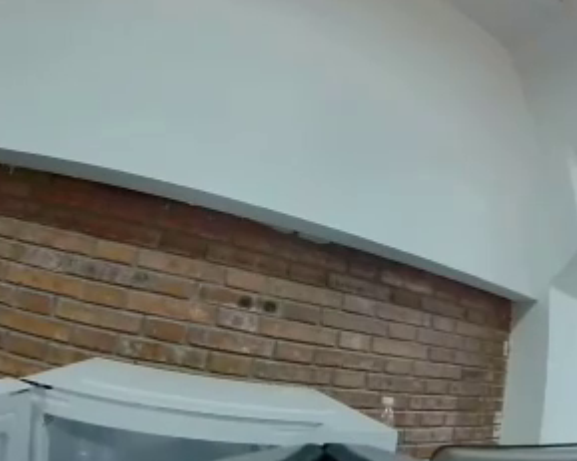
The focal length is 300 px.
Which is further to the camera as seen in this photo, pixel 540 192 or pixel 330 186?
pixel 540 192

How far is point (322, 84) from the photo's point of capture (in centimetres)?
97.6

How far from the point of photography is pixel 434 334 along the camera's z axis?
3.147ft

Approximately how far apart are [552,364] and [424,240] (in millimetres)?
806

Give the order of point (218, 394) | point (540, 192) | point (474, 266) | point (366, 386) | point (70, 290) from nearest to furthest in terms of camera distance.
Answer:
point (218, 394) < point (70, 290) < point (366, 386) < point (474, 266) < point (540, 192)

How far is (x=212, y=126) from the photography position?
2.683ft

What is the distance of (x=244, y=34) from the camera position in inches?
37.84

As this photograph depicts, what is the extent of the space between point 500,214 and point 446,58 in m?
0.794

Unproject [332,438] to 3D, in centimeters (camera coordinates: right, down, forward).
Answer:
(4.8, 24.4, 29.8)

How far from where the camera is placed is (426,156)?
1.015m

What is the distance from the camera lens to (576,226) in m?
0.970

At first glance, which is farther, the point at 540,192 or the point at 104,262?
the point at 540,192

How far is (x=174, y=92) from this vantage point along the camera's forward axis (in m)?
0.822

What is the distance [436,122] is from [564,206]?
2.318ft

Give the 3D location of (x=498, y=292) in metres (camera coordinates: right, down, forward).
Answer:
(0.826, 0.212, 1.005)

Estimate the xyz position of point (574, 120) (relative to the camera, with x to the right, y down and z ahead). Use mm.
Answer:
(1418, -661, 1174)

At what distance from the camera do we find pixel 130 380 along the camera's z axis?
0.363 metres

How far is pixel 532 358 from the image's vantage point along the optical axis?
3.071 ft

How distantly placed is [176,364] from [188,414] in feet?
1.611

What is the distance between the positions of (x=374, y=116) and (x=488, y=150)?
0.583 meters

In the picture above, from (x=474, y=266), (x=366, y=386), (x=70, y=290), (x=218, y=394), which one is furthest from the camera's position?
(x=474, y=266)

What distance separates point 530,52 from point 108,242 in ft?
8.091

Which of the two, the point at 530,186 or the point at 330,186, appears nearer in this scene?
the point at 330,186
